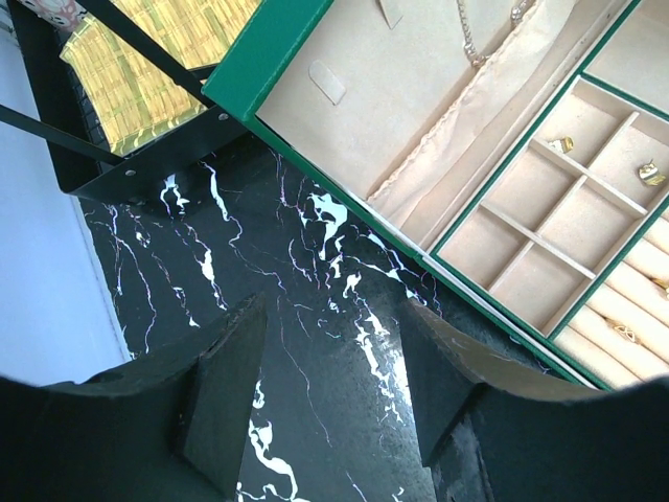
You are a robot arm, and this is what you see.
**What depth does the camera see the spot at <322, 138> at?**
The spot at <322, 138> sits about 0.198 m away.

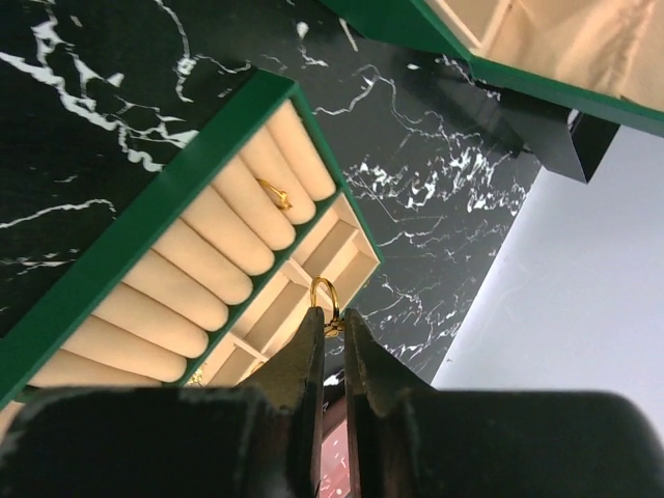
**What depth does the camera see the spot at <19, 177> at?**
The spot at <19, 177> sits about 0.125 m away.

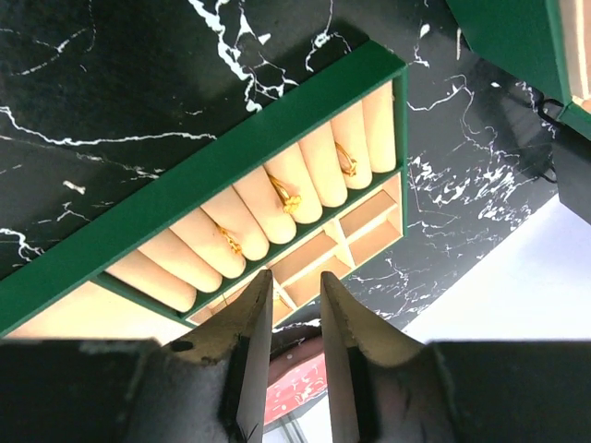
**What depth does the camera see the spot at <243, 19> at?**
The spot at <243, 19> sits about 0.120 m away.

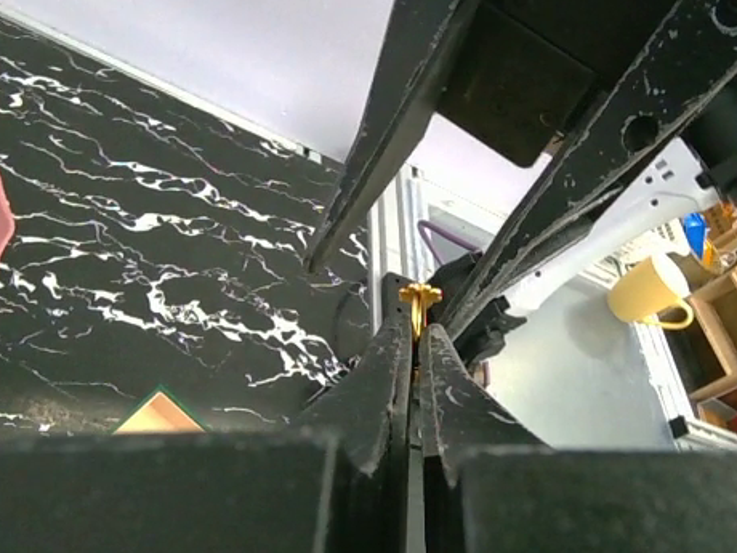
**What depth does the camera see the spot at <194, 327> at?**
The spot at <194, 327> sits about 0.540 m away.

